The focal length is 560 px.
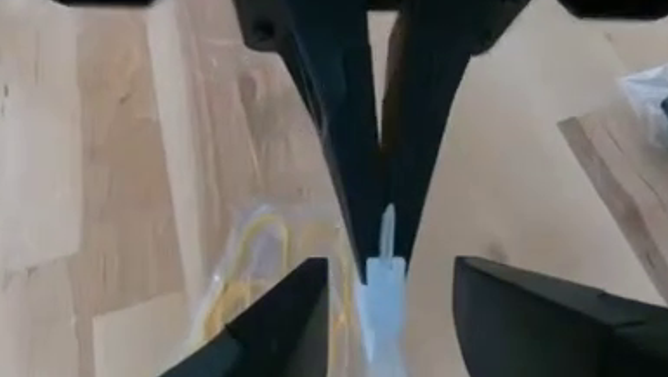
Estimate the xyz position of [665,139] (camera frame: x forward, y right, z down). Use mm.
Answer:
(234, 139, -20)

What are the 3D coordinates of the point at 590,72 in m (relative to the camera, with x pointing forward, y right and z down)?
(0.258, 0.119, -0.054)

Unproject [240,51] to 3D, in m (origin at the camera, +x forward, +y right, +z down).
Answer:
(0.304, -0.051, -0.074)

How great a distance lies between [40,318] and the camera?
0.814 feet

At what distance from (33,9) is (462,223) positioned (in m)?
0.301

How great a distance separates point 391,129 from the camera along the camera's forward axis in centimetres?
12.6

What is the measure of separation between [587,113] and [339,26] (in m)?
0.171

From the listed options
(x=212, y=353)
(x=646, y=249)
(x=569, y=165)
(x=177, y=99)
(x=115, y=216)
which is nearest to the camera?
(x=212, y=353)

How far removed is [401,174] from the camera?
12.3 centimetres

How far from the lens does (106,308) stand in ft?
0.804

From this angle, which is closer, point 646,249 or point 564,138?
point 646,249

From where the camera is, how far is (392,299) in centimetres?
12.7

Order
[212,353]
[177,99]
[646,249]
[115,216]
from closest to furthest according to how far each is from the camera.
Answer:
[212,353]
[646,249]
[115,216]
[177,99]

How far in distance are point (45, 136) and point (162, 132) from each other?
0.222 ft

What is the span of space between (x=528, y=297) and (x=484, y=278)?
0.042 ft

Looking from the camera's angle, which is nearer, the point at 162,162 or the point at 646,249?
the point at 646,249

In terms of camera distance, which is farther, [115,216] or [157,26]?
[157,26]

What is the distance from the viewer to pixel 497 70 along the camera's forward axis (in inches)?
10.54

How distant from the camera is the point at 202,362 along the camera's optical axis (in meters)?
0.064

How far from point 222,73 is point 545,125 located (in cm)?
16.4

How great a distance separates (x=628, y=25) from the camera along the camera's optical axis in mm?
266

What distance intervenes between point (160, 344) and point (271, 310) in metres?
0.174

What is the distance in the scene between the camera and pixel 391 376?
0.694 feet
